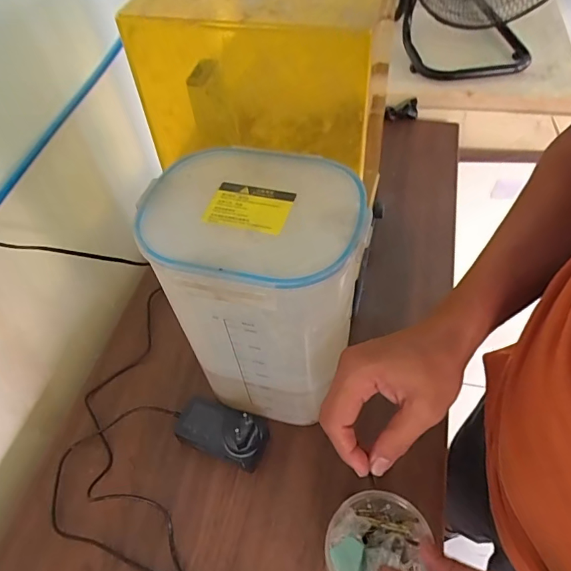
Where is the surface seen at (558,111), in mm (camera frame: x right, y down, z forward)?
(501, -318, 859)

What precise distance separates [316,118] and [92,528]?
46.3 centimetres

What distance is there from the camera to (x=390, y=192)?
787 millimetres

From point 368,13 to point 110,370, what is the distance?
520mm

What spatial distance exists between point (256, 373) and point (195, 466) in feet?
0.496

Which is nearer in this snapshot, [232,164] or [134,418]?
[232,164]

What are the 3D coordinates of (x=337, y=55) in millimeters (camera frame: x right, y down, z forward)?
(40, -177, 363)

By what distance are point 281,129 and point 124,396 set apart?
1.231 feet

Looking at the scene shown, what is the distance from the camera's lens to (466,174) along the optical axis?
939mm

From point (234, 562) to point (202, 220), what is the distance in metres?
0.344

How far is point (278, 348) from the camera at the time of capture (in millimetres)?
394

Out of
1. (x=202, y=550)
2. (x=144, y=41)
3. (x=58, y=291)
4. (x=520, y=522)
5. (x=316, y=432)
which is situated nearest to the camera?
(x=520, y=522)

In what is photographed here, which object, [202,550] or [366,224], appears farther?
[202,550]

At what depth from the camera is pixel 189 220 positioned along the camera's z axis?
35.7 cm

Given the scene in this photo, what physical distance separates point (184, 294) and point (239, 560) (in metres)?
0.290

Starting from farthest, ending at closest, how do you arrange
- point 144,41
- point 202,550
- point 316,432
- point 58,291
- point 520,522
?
point 58,291
point 316,432
point 202,550
point 144,41
point 520,522

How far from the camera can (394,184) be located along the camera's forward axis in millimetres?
797

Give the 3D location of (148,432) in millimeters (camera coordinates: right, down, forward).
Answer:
(-161, 172, 527)

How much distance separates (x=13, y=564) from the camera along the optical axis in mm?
440

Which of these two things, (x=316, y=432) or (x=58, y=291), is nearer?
(x=316, y=432)

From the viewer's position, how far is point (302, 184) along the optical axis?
0.378 m

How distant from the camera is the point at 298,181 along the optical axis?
37.8 centimetres

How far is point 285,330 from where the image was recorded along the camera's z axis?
368 millimetres
